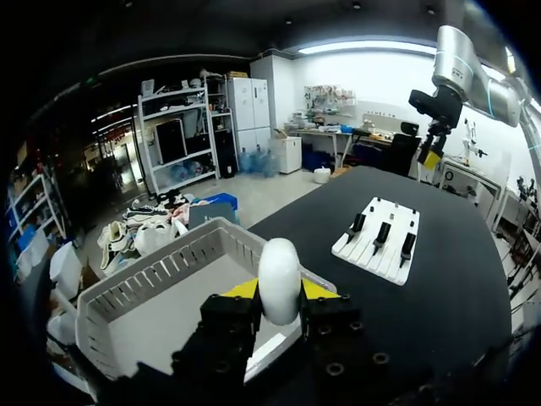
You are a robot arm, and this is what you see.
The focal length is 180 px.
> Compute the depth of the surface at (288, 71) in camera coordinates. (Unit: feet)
10.2
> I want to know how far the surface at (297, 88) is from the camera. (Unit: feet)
10.9
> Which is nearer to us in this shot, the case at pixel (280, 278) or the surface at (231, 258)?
case at pixel (280, 278)
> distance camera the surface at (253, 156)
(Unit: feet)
10.0
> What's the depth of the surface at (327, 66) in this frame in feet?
8.6
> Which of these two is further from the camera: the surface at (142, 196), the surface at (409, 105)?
surface at (142, 196)
